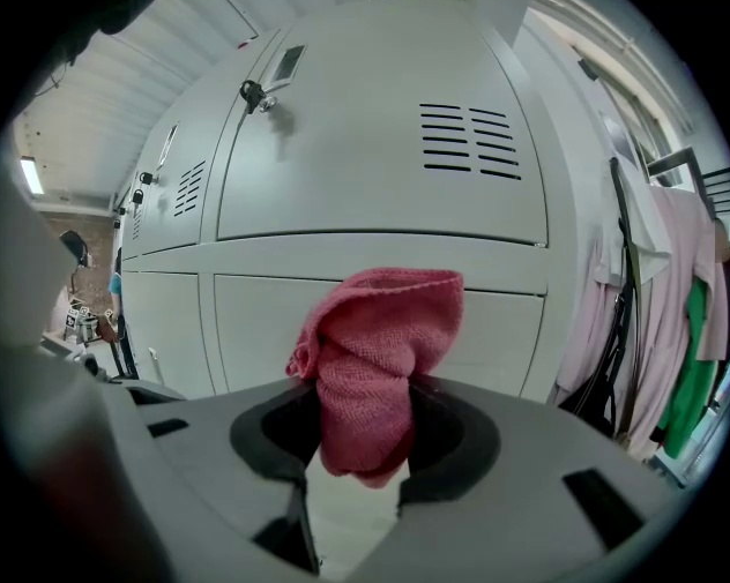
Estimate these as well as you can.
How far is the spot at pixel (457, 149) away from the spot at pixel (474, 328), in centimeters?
11.4 cm.

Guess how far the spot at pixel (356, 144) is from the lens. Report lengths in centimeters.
9.8 cm.

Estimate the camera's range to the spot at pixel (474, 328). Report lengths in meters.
0.094 m.

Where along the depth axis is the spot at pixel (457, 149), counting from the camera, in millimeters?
86 mm.

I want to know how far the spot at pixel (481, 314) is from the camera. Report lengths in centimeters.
9.3 cm.

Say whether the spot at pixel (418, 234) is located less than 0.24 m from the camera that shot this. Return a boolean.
True

